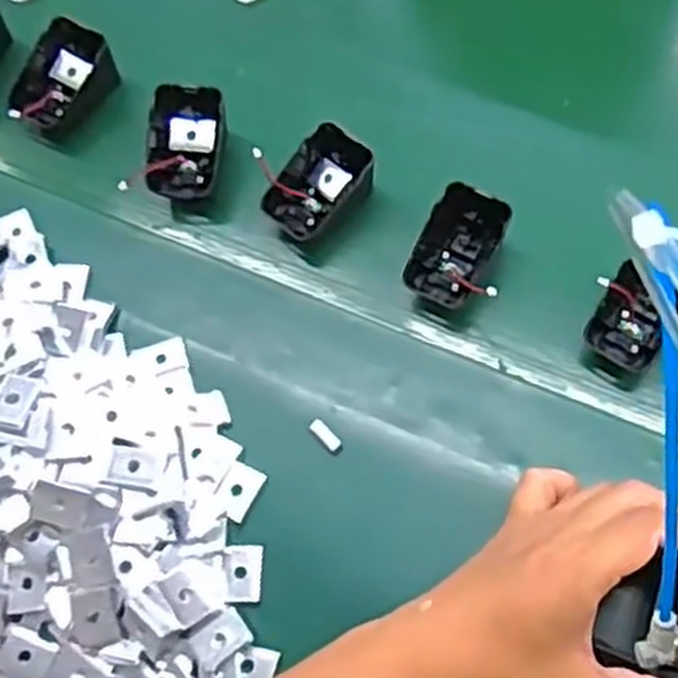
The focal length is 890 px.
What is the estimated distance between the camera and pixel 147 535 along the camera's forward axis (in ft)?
1.527

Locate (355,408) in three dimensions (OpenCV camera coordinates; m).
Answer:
(0.011, 0.039, 0.503)

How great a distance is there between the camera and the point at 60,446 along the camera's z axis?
0.468 metres

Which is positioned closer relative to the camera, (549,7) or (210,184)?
(210,184)

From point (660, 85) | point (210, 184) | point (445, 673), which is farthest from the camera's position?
point (660, 85)

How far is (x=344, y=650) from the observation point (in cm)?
40.4

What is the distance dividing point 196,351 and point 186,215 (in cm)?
10.2

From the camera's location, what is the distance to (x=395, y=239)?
555mm

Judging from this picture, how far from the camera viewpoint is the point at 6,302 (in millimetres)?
524

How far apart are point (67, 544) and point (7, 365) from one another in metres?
0.100

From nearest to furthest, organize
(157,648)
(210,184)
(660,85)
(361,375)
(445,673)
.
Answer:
(445,673) → (157,648) → (361,375) → (210,184) → (660,85)

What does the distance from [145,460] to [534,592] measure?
0.680 feet

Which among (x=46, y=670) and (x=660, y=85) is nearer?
(x=46, y=670)

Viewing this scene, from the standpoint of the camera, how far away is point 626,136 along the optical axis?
32.18 inches

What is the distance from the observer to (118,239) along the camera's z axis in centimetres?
56.6

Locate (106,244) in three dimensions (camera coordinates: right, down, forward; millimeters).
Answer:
(-138, -57, 565)

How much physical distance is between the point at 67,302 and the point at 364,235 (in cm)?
17.7

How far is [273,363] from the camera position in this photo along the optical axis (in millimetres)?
522

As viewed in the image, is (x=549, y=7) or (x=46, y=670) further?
(x=549, y=7)

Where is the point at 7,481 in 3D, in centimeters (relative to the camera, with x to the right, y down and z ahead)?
(-16.2, 7.2, 47.2)

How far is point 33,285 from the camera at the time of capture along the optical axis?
537mm

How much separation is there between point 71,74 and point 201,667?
0.382 metres

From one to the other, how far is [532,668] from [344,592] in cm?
11.8
